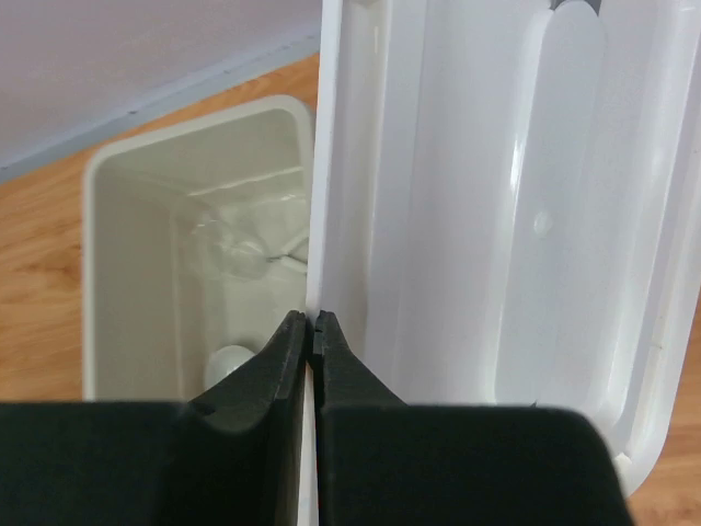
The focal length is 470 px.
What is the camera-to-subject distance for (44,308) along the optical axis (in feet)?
1.705

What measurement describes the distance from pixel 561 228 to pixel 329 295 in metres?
0.103

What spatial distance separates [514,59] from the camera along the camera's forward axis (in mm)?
177

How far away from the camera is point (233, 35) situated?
1.662ft

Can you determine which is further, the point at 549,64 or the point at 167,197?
the point at 167,197

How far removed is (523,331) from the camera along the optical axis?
18.7 cm

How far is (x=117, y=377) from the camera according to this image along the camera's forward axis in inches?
15.98

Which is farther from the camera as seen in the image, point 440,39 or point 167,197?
point 167,197

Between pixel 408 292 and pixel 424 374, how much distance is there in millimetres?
32

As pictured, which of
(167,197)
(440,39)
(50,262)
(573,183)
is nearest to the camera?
(440,39)

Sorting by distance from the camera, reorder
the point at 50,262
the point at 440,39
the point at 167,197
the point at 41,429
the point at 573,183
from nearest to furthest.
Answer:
the point at 41,429
the point at 440,39
the point at 573,183
the point at 167,197
the point at 50,262

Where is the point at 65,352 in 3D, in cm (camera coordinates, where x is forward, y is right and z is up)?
(50.6, -31.6, -9.9)

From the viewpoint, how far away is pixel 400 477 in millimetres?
31

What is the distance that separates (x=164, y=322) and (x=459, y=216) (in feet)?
1.239

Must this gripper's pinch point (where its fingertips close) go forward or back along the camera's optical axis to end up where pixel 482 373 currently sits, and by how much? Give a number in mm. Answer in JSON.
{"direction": "forward", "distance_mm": 40}

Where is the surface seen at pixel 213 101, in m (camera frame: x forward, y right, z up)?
(0.510, -0.151, 0.178)

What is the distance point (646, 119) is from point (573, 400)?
11.4cm

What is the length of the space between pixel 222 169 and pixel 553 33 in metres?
0.327

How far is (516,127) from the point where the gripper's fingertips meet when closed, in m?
0.107

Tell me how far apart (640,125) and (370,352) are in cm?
13.7

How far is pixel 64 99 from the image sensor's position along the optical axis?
21.03 inches

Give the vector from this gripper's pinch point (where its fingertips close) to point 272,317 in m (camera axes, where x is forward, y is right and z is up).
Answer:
(0.308, -0.065, -0.034)

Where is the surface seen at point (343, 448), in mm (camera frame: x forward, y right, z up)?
(32, -1, -13)

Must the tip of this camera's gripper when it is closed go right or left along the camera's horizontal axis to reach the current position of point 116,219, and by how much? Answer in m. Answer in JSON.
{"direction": "left", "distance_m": 0.208}

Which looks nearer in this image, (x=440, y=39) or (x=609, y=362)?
(x=440, y=39)

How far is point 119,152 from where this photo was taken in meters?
0.384

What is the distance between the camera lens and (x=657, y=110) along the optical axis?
0.603 feet
